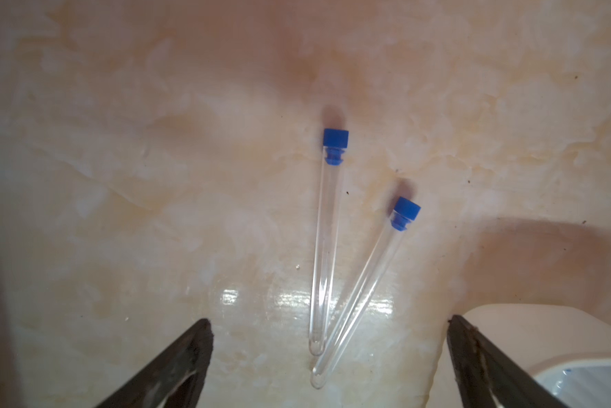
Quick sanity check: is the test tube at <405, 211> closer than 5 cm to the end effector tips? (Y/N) N
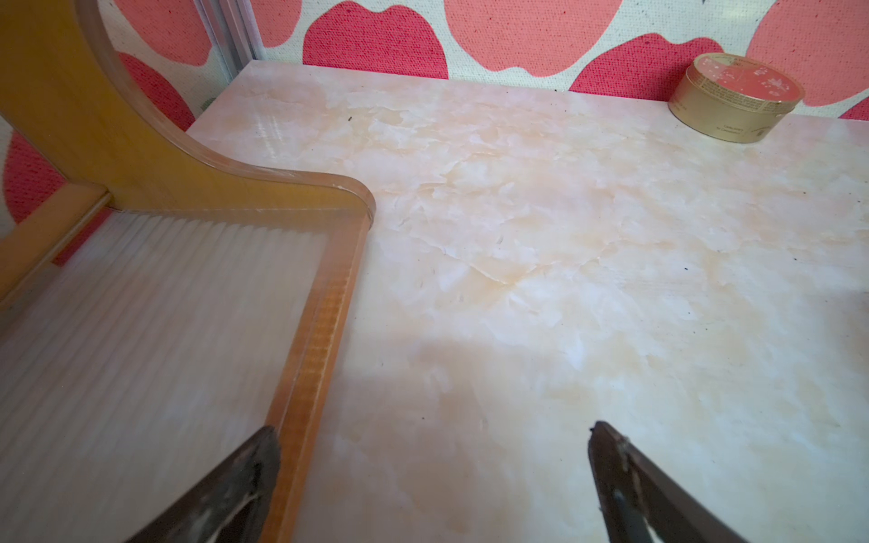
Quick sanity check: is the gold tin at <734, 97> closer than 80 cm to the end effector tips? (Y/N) Y
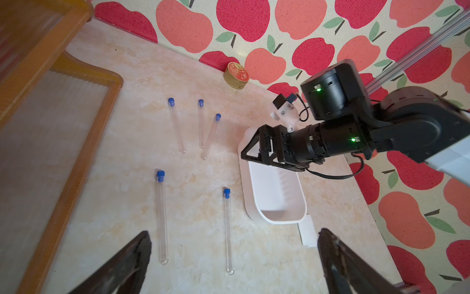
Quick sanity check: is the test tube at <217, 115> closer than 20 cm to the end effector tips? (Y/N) N
